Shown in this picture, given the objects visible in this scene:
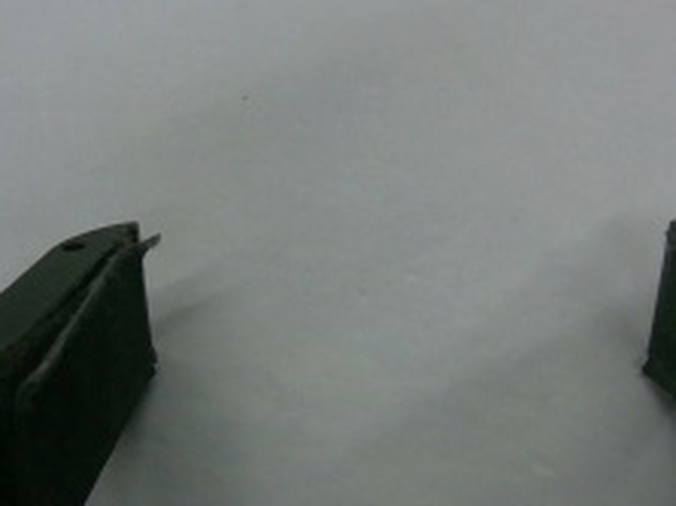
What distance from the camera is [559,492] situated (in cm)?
9.8

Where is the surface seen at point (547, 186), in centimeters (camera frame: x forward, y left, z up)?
(11.7, -3.8, 1.2)

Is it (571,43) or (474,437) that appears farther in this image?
(571,43)

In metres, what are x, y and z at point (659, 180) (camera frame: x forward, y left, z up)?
(0.118, -0.058, 0.013)

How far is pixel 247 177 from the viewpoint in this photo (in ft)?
0.389

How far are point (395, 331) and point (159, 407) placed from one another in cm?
3.9

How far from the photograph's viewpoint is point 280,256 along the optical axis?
11.3 cm

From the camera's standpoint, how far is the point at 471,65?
0.420 feet

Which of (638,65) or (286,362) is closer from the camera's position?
(286,362)

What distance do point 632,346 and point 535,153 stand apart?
1.50 inches

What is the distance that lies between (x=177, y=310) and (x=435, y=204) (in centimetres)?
4.7

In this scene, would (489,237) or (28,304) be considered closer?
(28,304)

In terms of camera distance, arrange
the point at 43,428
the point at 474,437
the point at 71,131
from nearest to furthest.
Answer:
the point at 43,428, the point at 474,437, the point at 71,131

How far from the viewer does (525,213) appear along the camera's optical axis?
0.115 meters

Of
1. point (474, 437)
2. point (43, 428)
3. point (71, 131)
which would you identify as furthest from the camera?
point (71, 131)

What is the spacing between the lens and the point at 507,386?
0.340 feet

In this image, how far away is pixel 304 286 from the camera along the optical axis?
4.35 inches

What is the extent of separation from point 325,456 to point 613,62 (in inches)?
3.66

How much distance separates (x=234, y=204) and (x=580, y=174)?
0.062m

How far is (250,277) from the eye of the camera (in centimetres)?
11.1

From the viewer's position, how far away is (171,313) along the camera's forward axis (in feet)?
0.357

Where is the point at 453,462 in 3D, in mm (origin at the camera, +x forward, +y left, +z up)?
(99, -17, -31)

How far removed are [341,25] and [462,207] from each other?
1.85 inches
